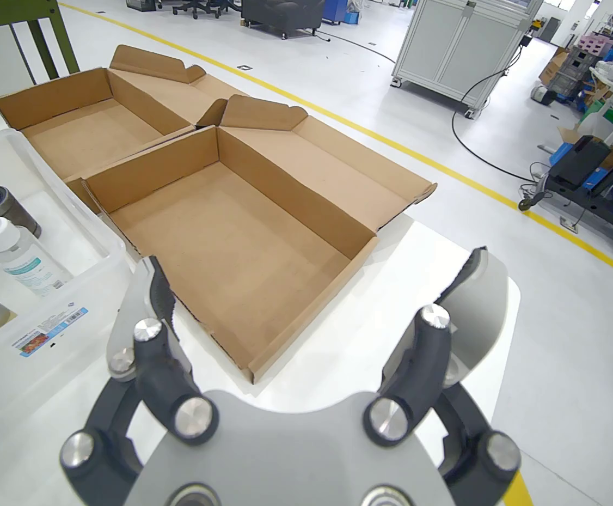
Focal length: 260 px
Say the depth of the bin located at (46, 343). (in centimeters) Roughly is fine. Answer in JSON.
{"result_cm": 22}
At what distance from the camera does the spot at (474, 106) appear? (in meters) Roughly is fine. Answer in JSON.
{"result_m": 2.31}
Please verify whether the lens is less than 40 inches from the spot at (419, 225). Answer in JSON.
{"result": true}
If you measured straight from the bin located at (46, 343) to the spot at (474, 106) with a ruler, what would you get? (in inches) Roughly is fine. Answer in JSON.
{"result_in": 123}
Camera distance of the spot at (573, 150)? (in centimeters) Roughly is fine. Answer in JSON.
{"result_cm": 144}
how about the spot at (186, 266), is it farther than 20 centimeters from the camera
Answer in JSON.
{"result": true}
